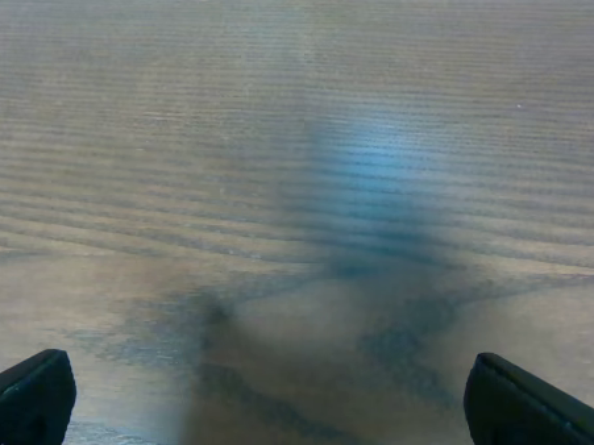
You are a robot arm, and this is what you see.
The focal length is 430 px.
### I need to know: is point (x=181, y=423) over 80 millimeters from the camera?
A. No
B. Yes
B. Yes

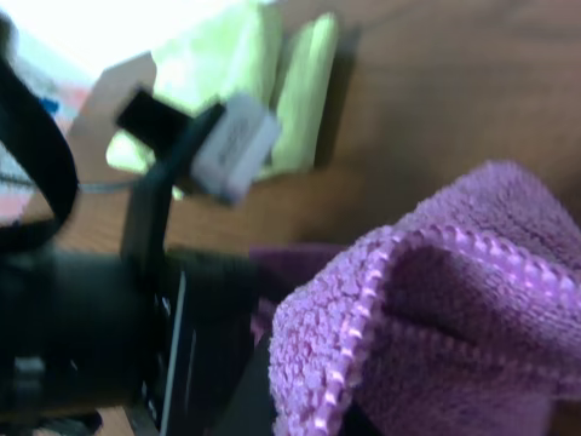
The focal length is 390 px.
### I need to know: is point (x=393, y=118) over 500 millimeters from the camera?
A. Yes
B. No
B. No

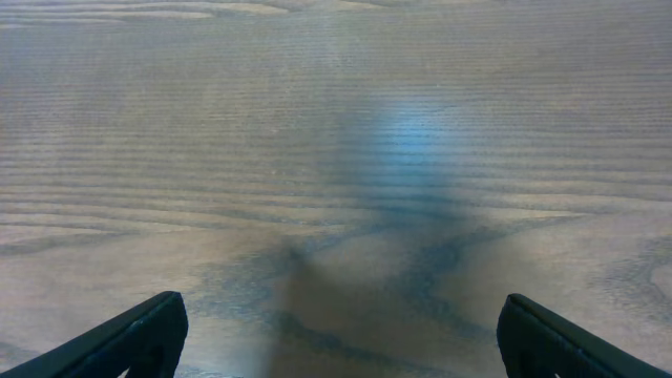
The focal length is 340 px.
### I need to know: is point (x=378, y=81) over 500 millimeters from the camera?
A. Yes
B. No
B. No

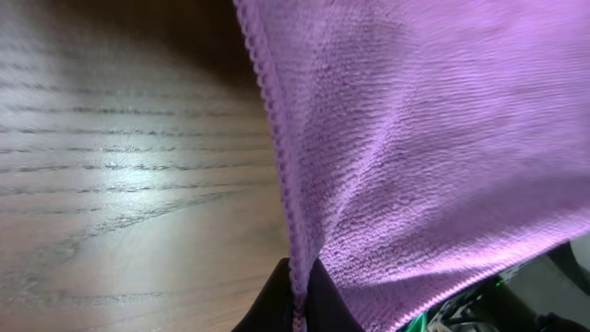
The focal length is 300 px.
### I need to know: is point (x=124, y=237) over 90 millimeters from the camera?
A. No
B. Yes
B. Yes

